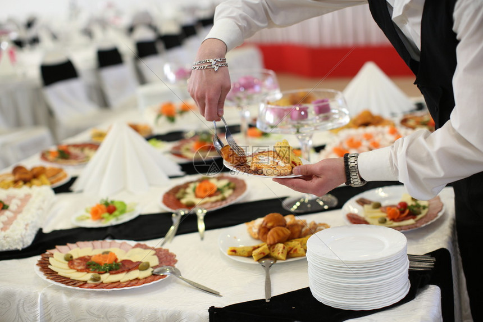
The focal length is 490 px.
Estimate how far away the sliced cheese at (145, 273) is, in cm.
142.7
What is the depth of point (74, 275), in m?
1.457
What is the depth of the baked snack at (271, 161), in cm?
140.7
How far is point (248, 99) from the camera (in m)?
2.549
